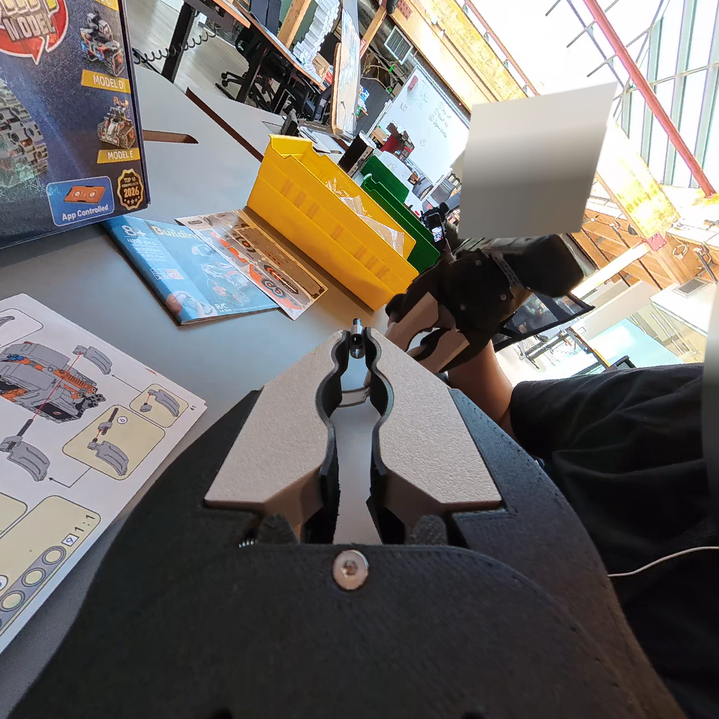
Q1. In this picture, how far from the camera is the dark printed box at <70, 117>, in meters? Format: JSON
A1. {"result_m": 0.186}

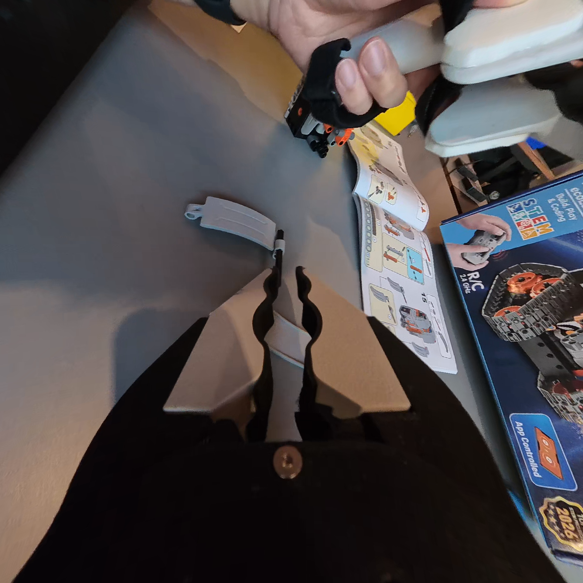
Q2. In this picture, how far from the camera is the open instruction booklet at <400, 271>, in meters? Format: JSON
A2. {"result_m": 0.265}

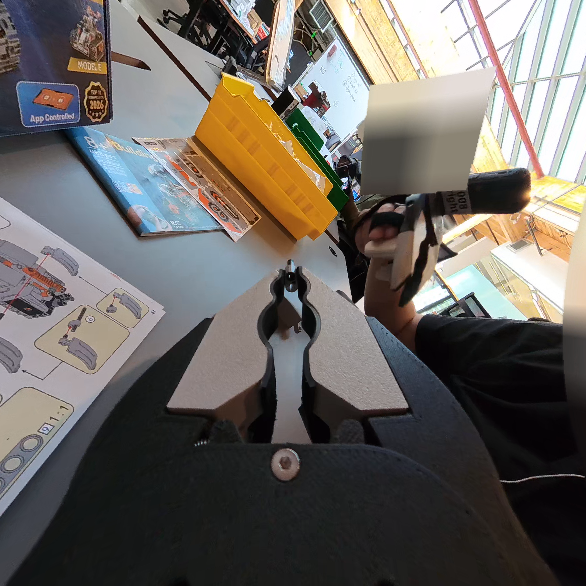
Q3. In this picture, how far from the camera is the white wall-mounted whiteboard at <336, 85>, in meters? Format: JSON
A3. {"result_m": 3.114}

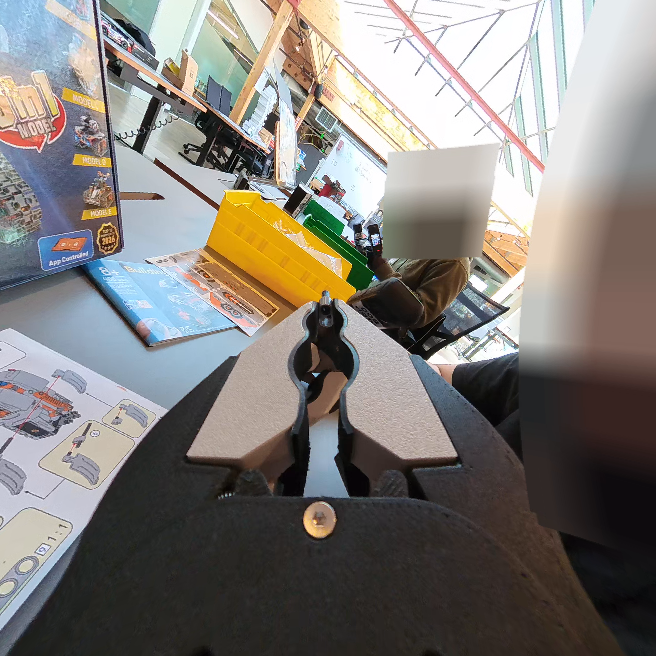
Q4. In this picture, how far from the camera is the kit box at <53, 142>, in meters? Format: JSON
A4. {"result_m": 0.201}

